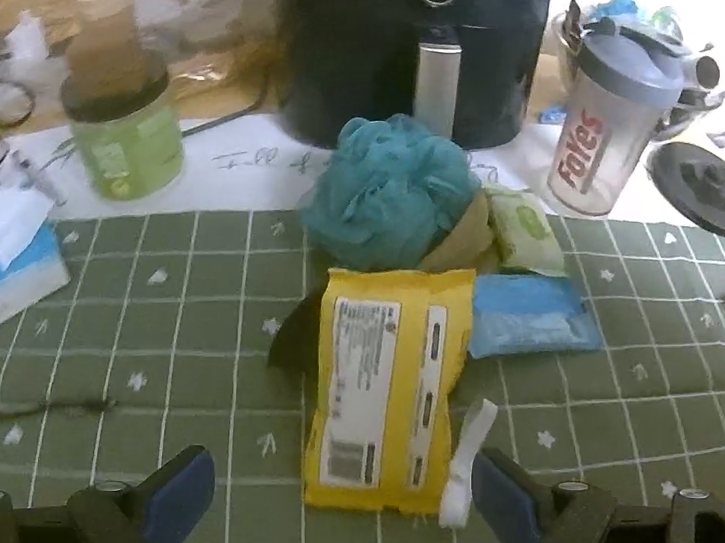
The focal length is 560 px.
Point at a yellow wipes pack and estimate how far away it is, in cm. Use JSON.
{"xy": [396, 329], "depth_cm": 29.5}
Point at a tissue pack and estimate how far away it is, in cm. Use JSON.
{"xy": [2, 292], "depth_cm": 37.5}
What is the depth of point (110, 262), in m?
0.425
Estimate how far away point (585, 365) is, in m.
0.383
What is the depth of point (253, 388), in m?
0.368
